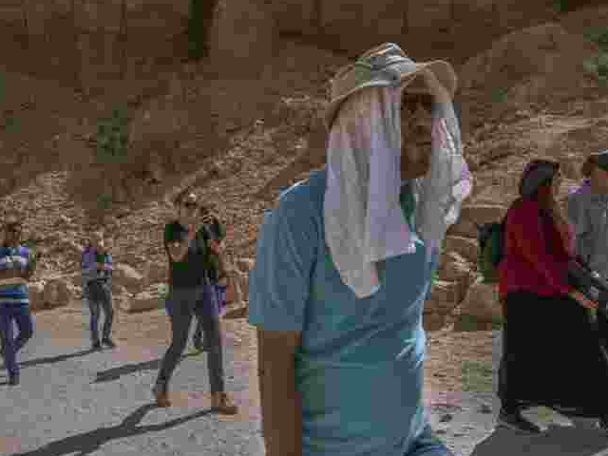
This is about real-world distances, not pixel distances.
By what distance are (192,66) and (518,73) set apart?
8012mm

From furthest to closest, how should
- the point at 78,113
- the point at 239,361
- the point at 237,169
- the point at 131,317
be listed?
the point at 78,113 > the point at 237,169 > the point at 131,317 > the point at 239,361

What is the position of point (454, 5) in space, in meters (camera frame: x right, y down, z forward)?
(3.18, -4.71, 19.95)

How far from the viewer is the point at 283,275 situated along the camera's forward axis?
2.18 metres

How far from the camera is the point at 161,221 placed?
16.8 metres

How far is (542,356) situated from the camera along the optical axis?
5258 mm

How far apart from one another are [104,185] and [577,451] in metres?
15.0

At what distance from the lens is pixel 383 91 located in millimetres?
2303

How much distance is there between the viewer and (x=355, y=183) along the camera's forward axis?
226 cm

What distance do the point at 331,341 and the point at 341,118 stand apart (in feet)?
1.80

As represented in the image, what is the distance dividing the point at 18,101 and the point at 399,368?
20.8 metres

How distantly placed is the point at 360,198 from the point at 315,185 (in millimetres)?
117

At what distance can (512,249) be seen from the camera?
5.22 m

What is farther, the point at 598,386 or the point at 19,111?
the point at 19,111

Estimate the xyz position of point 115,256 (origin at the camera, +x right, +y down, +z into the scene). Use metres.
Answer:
(-3.23, 0.50, 15.97)

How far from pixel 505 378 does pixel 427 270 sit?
10.5 feet

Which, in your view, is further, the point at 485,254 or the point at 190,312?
the point at 190,312

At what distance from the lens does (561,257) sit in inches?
201

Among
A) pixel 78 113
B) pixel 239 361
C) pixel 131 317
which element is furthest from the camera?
pixel 78 113

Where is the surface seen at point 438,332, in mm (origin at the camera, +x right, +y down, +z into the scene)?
(1243, 972, 8841)

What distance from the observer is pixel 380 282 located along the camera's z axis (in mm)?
2272

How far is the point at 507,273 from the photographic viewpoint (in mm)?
5288

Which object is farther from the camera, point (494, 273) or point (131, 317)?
point (131, 317)
